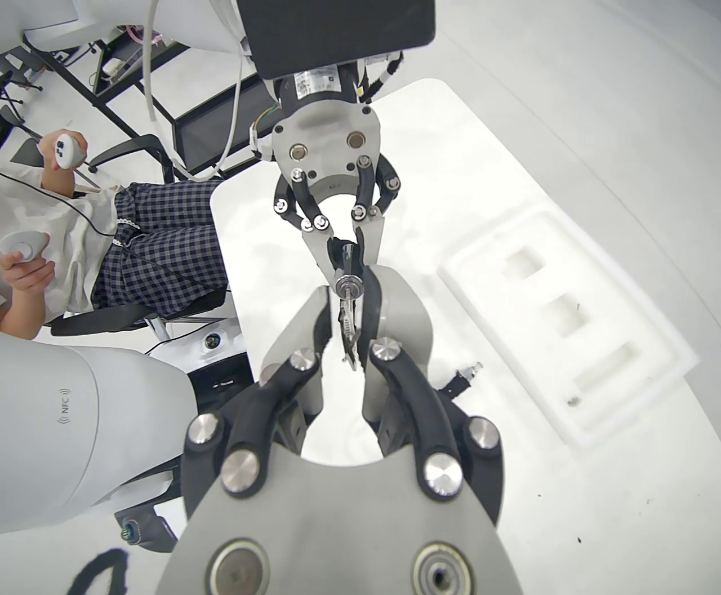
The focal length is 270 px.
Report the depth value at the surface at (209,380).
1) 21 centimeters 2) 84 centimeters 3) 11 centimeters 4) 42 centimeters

2

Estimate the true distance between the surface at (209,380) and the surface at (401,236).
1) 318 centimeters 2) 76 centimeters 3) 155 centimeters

2

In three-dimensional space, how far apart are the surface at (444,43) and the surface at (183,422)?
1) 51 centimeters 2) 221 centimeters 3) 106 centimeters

2

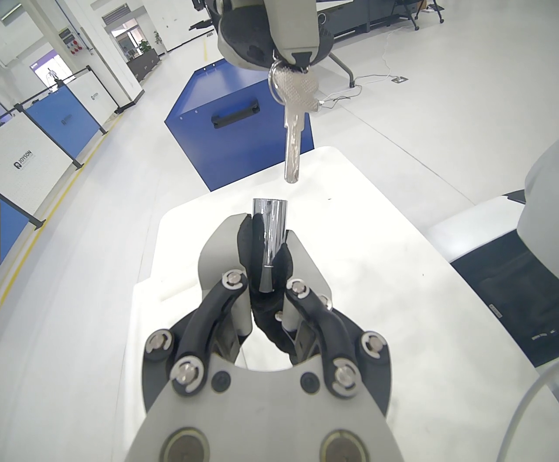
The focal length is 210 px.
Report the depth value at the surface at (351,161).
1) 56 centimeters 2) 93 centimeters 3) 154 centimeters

3

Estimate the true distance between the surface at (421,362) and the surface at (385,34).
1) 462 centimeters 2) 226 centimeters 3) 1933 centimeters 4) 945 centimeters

1

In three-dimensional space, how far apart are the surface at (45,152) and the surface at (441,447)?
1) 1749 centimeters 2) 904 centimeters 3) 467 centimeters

3

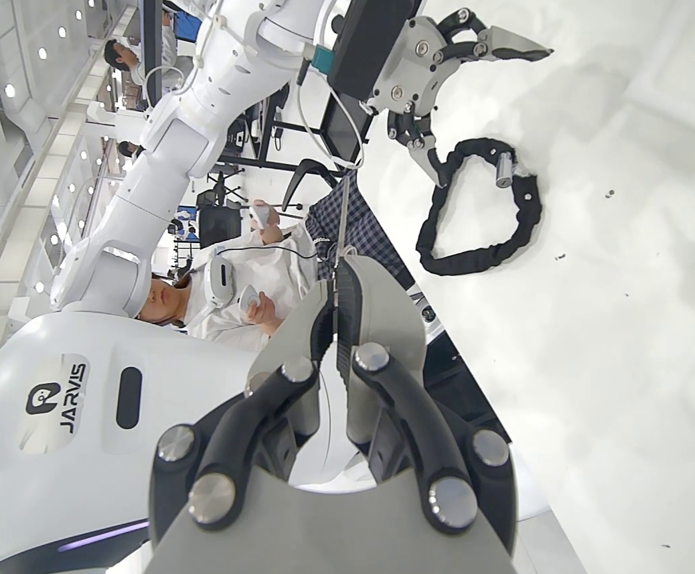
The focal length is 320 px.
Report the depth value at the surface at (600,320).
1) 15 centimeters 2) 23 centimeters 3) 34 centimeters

3

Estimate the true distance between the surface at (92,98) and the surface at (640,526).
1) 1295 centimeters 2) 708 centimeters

2

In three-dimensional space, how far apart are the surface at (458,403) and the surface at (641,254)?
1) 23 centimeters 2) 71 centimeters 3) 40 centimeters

2

